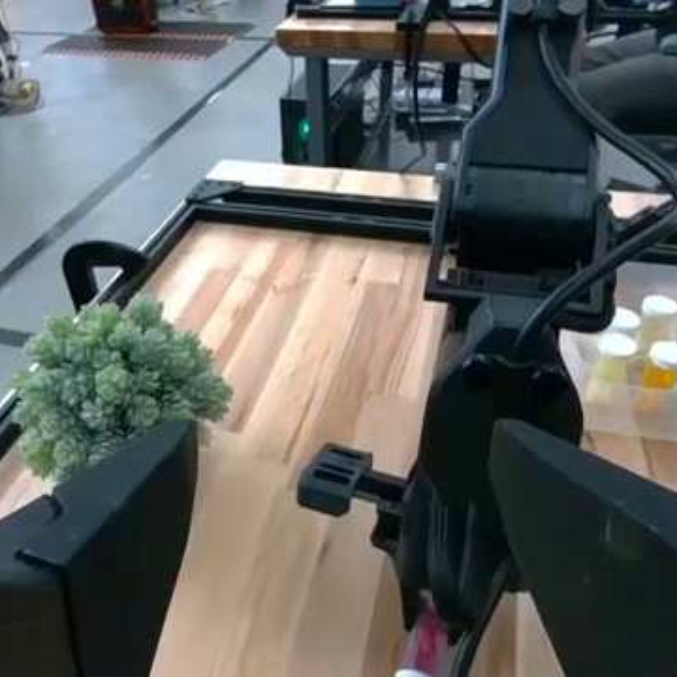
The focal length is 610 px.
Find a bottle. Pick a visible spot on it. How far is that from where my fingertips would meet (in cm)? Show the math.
Where the fingertips would meet: at (357, 450), depth ≈ 11.0 cm
Bottle: at (617, 346), depth ≈ 46.9 cm
Ahead = object depth - fingertip depth = 46.9 - 11.0 = 35.9 cm
Right of the fingertips ≈ 23.5 cm
Down from the fingertips ≈ -1.6 cm
Total distance = √(ahead² + right² + down²) = √(35.9² + 23.5² + (-1.6)²) = 42.9 cm
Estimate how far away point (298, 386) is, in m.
0.550
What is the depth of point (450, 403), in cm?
23.1
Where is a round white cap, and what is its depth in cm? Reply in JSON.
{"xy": [666, 354], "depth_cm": 45.9}
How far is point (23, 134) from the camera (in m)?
3.385
